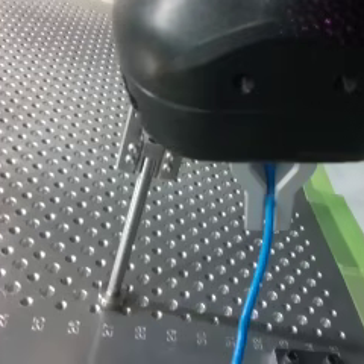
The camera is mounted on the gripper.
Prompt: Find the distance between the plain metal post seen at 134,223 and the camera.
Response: 10.5in

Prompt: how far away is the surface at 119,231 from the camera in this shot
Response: 14.3in

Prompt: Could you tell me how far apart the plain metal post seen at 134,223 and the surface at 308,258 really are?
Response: 7.6in

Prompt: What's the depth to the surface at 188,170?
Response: 18.1in

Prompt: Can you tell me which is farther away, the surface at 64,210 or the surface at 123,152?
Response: the surface at 64,210

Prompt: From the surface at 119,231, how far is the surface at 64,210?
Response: 1.8in

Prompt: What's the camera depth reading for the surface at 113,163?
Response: 17.1in

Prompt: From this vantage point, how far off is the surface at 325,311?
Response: 13.7in

